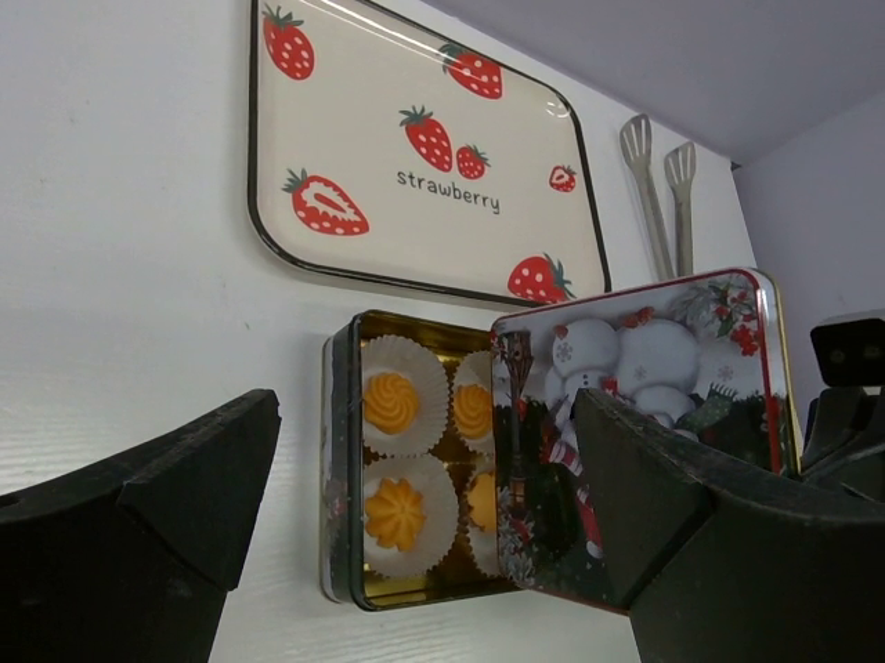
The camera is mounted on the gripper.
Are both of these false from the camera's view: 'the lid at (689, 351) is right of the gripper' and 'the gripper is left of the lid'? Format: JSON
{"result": "no"}
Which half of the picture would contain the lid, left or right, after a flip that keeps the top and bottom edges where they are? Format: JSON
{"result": "left"}
